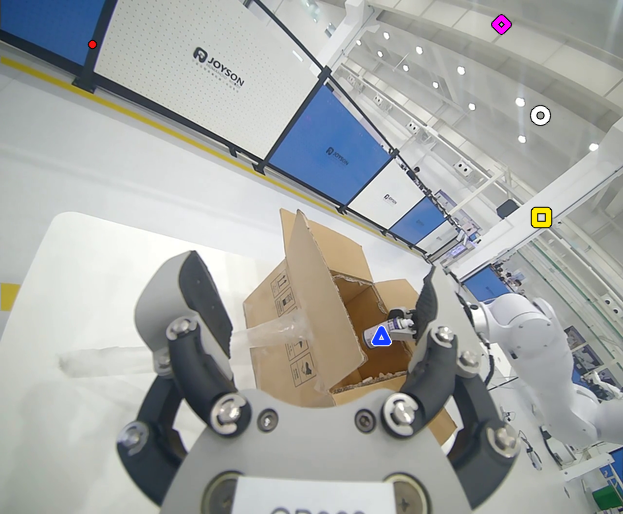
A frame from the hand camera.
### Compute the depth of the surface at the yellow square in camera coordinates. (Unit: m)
4.12

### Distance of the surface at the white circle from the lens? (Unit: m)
4.44

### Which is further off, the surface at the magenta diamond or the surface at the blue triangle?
surface at the magenta diamond

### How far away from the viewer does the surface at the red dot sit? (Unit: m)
1.37

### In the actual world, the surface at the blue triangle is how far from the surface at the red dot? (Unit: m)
2.45

